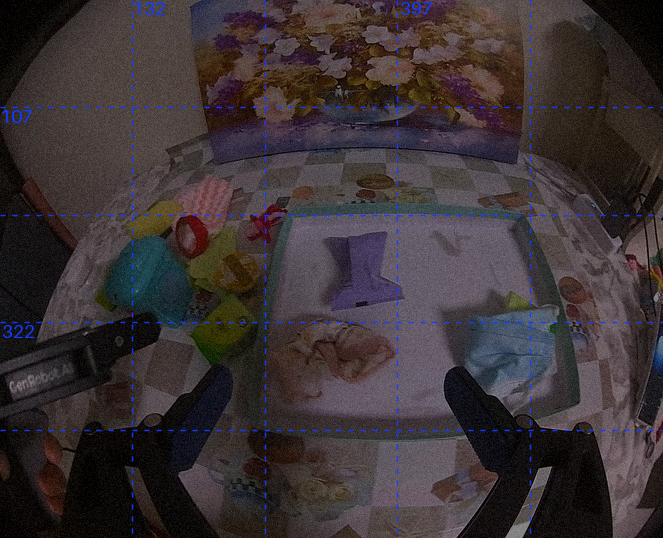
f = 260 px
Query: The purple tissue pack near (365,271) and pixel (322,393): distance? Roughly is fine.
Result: 11 cm
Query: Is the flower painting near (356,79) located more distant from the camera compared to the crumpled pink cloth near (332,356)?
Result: yes
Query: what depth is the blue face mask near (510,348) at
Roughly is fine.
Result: 16 cm
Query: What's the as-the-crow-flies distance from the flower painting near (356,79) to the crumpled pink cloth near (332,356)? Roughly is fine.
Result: 41 cm
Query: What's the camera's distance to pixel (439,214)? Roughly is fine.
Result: 27 cm
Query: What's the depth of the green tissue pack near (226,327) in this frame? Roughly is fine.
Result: 22 cm
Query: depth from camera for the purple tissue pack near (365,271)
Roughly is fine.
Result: 21 cm
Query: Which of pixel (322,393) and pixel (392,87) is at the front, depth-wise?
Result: pixel (322,393)
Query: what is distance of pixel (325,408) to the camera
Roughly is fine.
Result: 20 cm
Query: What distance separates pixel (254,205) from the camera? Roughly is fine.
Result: 34 cm
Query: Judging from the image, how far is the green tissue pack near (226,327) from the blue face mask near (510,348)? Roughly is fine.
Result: 25 cm
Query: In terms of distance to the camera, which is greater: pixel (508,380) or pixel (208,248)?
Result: pixel (208,248)
